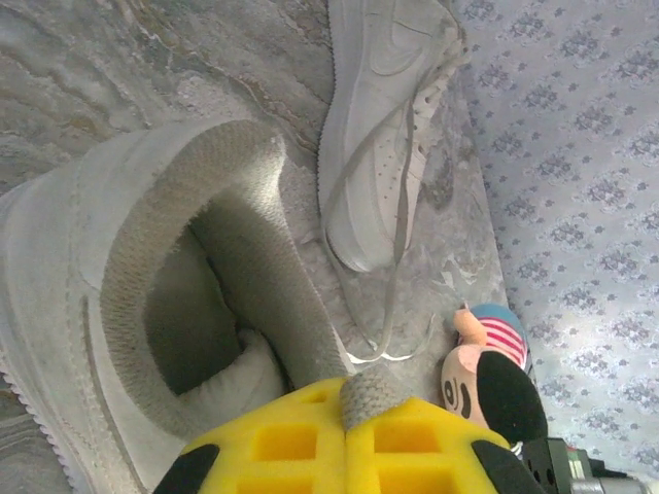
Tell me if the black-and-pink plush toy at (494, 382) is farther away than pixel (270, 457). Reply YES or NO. YES
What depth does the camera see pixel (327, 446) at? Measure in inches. 2.5 in
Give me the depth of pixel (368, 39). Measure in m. 0.317 m
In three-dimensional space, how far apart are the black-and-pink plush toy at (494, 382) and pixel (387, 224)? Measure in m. 0.203 m
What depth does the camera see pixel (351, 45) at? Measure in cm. 33.2 cm
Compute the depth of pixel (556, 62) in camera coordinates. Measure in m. 0.635 m
